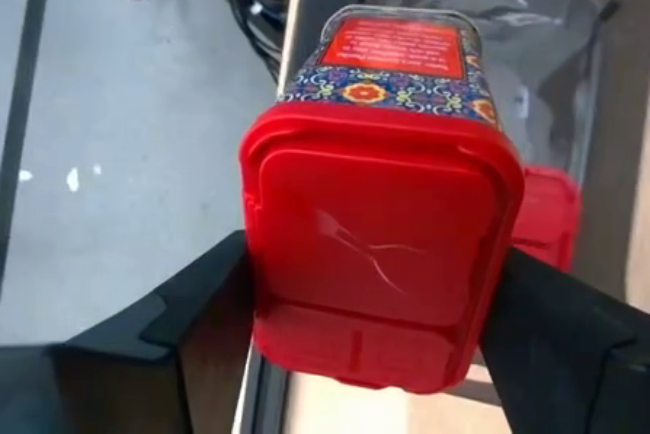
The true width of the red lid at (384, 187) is 0.045 metres.
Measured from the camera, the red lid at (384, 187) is 0.075 metres away.
